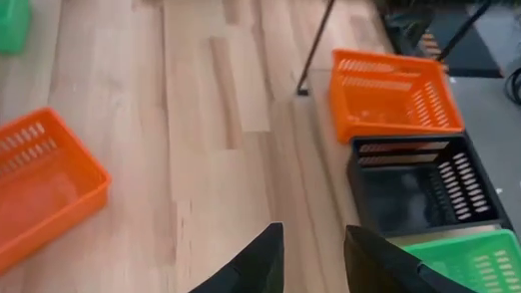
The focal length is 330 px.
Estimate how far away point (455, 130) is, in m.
0.383
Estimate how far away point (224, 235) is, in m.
0.375
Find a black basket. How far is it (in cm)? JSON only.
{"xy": [423, 191], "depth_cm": 41.0}
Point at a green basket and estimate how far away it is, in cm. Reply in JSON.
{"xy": [481, 260], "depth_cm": 35.6}
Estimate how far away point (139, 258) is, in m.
0.344
